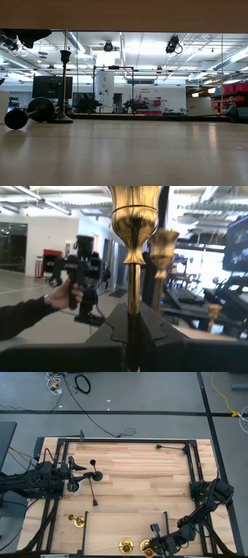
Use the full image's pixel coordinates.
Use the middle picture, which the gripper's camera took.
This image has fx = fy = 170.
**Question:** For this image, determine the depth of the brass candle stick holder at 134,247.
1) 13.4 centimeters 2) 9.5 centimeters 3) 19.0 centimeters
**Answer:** 2) 9.5 centimeters

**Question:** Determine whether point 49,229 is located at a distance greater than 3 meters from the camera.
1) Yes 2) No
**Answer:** 1) Yes

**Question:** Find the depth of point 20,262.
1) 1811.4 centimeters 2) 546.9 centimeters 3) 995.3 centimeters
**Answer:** 2) 546.9 centimeters

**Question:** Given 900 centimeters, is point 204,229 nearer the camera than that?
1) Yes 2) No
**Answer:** 1) Yes

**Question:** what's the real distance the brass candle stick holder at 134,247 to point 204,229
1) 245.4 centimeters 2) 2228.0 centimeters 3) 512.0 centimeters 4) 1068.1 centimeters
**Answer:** 3) 512.0 centimeters

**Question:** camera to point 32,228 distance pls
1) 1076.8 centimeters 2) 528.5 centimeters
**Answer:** 2) 528.5 centimeters

